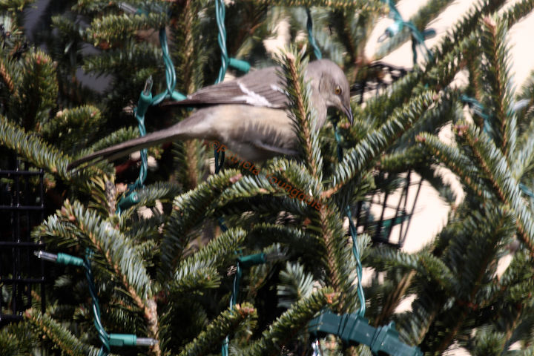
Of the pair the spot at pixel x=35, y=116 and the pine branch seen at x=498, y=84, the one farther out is the spot at pixel x=35, y=116.
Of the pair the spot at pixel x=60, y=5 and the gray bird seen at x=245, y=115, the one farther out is the spot at pixel x=60, y=5.
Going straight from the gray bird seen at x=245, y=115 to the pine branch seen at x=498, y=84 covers 20 cm.
